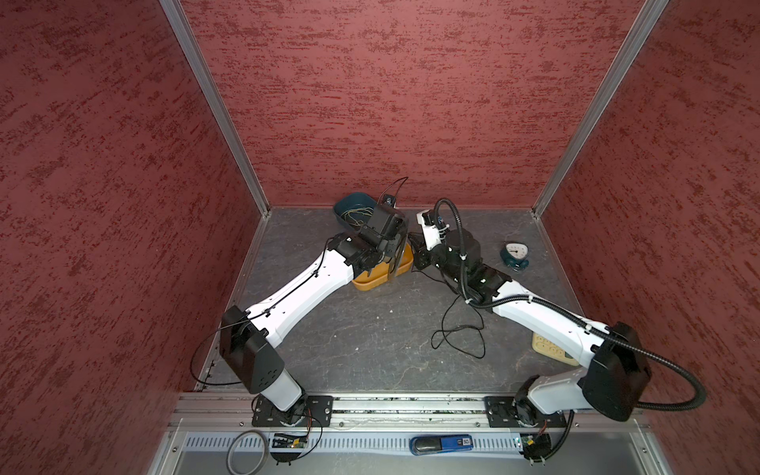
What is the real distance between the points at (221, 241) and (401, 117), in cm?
73.9
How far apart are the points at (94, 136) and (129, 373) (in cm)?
49.8
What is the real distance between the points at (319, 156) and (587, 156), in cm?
94.2
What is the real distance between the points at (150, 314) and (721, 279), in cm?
124.8
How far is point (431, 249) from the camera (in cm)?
68.8
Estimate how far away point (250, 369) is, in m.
0.421
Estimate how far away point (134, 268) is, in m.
0.636
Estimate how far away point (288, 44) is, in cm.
78.7
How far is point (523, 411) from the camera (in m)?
0.669
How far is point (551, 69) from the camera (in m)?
0.833
